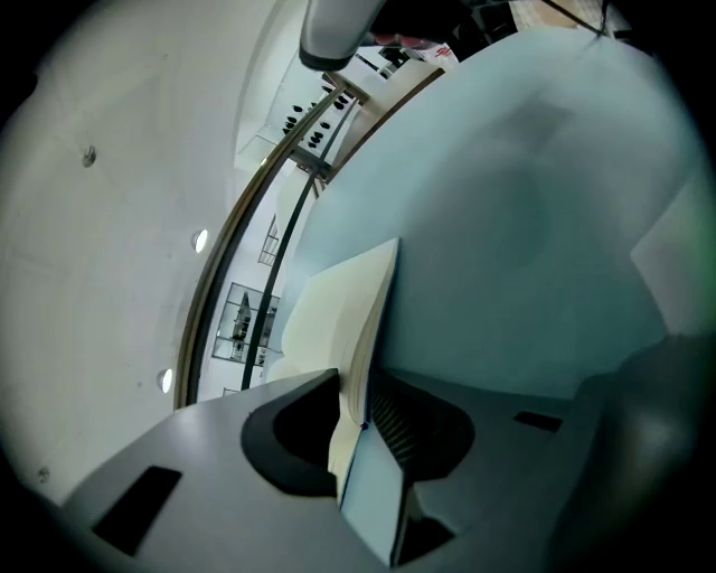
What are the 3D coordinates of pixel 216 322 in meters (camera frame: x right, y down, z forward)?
(-4.064, 1.098, 4.013)

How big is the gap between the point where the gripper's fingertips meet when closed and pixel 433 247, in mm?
92

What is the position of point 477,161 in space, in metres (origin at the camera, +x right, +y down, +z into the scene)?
(0.091, -0.093, 0.095)

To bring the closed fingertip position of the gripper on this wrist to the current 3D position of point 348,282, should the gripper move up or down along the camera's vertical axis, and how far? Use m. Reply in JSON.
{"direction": "up", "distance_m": 0.056}

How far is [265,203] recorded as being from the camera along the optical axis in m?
3.04

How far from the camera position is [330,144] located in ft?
2.71

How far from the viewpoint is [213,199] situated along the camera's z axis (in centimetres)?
251.0

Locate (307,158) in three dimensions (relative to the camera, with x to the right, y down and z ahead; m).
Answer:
(-0.261, -0.664, 0.745)

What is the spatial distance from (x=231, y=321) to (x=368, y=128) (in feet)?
19.22

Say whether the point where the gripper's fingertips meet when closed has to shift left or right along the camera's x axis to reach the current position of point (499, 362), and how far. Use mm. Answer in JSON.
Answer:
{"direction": "right", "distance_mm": 56}

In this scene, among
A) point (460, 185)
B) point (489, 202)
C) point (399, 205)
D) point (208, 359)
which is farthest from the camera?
point (208, 359)

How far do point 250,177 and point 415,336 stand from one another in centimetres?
387.9

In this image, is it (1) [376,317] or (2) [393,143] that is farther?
(2) [393,143]

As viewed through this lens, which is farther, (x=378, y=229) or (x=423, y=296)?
(x=378, y=229)

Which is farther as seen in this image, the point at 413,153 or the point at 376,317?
the point at 413,153

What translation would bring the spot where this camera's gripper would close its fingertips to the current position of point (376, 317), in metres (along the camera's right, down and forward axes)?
(0.007, -0.028, 0.020)

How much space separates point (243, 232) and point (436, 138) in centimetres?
64.3

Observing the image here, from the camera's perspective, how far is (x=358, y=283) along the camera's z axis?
15.0 centimetres

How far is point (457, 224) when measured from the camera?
0.328 ft

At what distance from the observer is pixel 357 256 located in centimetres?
17.7

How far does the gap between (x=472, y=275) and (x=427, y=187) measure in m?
0.10

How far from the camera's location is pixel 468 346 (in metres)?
0.07

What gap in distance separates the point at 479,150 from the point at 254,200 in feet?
2.32

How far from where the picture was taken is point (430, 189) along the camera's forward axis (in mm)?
130

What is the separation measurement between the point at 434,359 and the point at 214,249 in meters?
0.66

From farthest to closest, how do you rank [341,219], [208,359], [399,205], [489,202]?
[208,359]
[341,219]
[399,205]
[489,202]

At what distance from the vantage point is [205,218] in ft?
8.88
